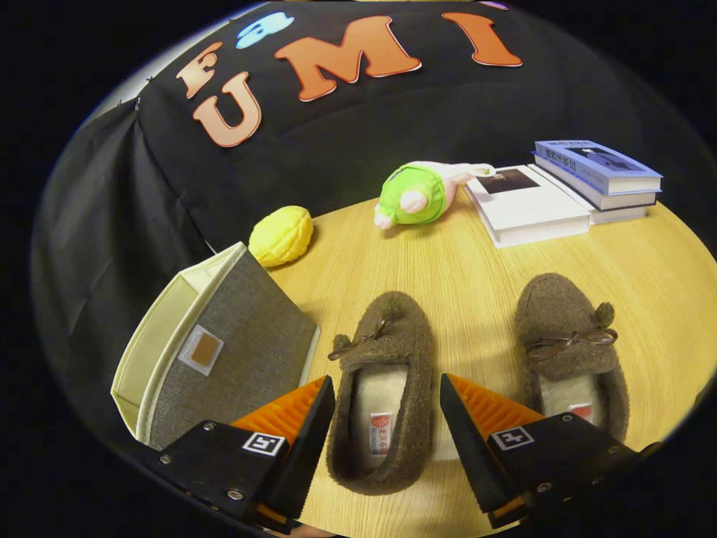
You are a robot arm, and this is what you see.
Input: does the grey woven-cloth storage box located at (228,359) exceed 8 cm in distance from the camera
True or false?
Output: true
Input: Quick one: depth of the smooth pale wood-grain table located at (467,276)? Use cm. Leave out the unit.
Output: 30.1
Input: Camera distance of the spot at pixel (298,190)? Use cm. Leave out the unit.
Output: 73.8
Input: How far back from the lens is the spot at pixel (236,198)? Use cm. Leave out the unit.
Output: 78.9
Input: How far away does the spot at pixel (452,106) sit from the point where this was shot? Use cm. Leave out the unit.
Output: 46.7
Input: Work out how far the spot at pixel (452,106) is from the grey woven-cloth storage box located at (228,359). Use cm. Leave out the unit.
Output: 73.6
